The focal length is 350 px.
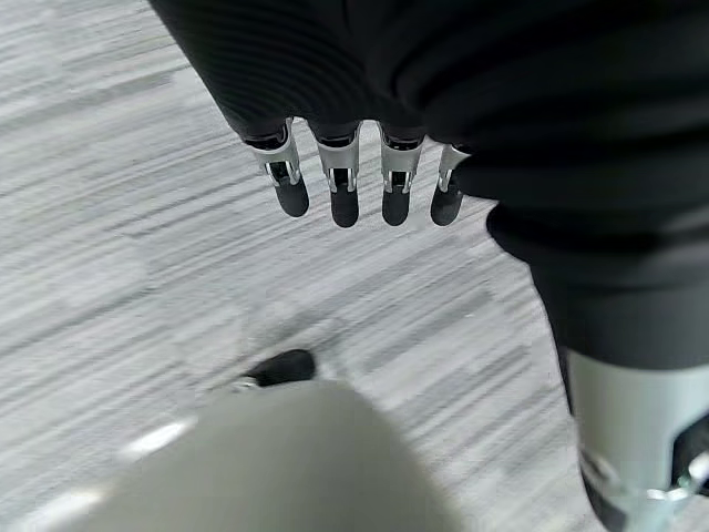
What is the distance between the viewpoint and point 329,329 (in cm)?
54.5

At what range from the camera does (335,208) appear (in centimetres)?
19.6

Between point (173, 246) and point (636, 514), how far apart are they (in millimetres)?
580

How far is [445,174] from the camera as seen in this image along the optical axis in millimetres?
161

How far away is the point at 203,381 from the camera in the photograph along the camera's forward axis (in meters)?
0.498

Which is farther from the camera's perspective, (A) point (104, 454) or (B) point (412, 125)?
(A) point (104, 454)

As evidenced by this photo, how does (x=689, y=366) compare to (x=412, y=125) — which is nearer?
(x=689, y=366)

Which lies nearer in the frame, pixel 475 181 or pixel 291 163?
pixel 475 181

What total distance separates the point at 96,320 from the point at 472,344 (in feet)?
1.876

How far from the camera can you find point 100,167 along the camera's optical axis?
529 millimetres

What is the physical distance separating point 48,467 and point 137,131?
49.3 cm

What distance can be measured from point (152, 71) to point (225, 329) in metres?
0.438

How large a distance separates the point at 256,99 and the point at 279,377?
459 millimetres

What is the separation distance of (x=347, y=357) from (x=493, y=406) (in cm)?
25.6

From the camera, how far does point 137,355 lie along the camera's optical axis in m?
0.493

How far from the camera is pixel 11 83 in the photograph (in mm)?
530

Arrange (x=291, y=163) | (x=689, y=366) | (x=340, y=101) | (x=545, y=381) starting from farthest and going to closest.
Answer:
1. (x=545, y=381)
2. (x=291, y=163)
3. (x=340, y=101)
4. (x=689, y=366)

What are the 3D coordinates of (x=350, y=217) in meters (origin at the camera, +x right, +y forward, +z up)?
(-0.007, 0.204, 0.040)

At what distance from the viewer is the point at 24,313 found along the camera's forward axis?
48.1 centimetres

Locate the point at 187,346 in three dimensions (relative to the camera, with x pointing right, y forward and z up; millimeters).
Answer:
(-253, 504, -88)

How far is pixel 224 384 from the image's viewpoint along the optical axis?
1.645ft

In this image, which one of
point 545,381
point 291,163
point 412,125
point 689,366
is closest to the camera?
point 689,366

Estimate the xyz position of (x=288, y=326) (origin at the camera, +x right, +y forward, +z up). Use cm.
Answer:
(-11.4, 53.4, -6.2)
